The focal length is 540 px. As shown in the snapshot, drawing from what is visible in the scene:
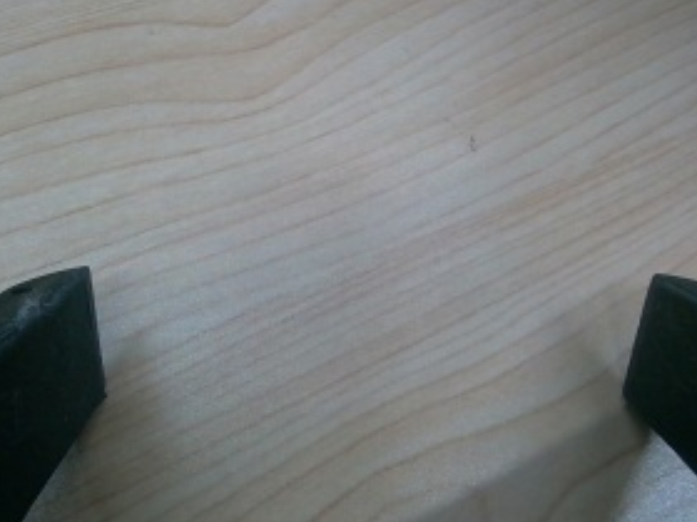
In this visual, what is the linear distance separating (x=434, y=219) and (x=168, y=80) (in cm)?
7.0

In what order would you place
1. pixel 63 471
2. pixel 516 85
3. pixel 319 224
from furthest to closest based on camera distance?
pixel 516 85 > pixel 319 224 > pixel 63 471

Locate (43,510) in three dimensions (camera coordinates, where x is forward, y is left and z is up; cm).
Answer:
(8.4, 5.0, -4.1)

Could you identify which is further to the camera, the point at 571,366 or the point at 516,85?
the point at 516,85

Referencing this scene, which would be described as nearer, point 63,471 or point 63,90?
point 63,471

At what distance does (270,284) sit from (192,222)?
0.02 m

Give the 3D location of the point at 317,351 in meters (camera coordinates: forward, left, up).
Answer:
(0.099, 0.006, -0.017)

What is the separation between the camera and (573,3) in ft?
0.47

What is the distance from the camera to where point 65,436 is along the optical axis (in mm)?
73

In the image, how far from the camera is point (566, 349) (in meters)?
0.10

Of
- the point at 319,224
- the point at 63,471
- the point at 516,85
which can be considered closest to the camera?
the point at 63,471

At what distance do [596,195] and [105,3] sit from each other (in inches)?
4.99

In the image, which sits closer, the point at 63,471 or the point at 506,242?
the point at 63,471

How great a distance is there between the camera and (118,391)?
0.306ft

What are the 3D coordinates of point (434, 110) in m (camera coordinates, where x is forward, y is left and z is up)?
(0.126, -0.019, 0.034)

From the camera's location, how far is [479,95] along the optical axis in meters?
0.13

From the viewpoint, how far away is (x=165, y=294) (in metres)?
0.10

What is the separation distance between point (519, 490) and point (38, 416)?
0.07 meters

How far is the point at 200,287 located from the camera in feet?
0.34

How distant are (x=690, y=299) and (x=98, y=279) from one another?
0.10 m

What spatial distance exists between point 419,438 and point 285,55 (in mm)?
93

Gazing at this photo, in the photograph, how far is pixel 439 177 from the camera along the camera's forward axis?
4.63 inches

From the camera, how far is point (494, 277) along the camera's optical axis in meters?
0.11
